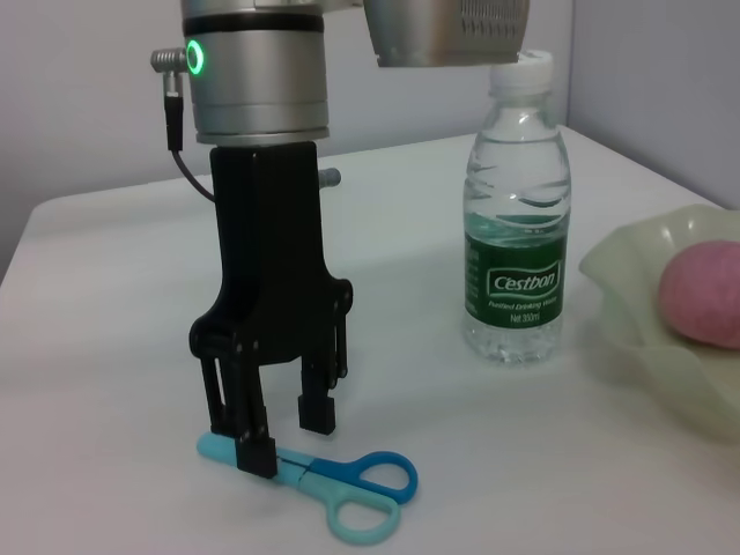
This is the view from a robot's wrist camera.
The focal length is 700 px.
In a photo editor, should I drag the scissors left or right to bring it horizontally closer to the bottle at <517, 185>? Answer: right
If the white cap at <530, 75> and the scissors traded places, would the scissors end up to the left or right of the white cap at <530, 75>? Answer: right
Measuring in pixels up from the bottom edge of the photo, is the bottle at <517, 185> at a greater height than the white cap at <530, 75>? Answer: no
